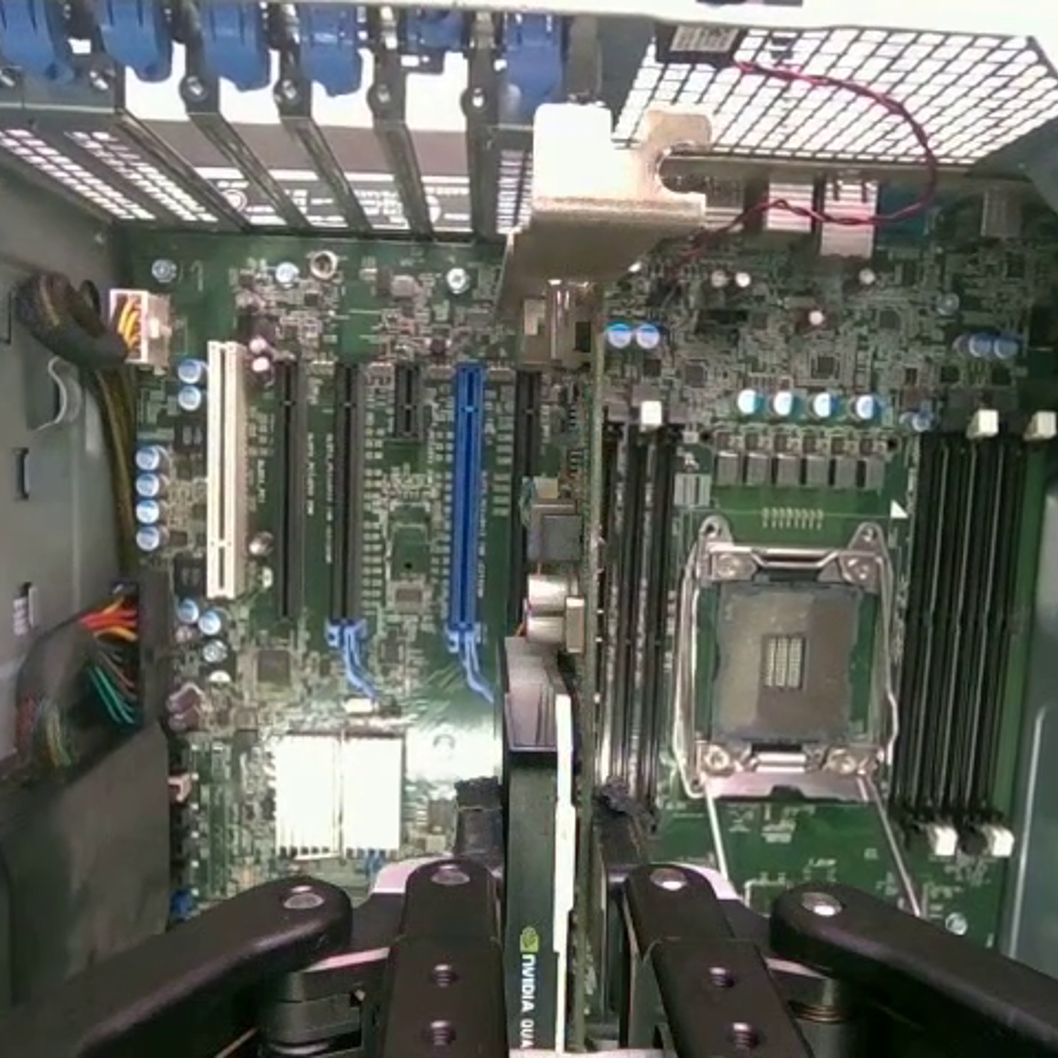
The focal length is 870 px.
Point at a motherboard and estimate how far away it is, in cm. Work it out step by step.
Position in the image: (355, 452)
Opposite edges: (139, 536), (1029, 578)
Size in the image = √((1029 - 139)² + (578 - 536)²) = 891 px
True size ≈ 31.6 cm
Distance from the camera = focal length · true size / size in the image = 870 · 31.6 / 891 = 30.9 cm
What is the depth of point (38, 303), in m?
0.234
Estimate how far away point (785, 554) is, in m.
0.307
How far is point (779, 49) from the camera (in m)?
0.177
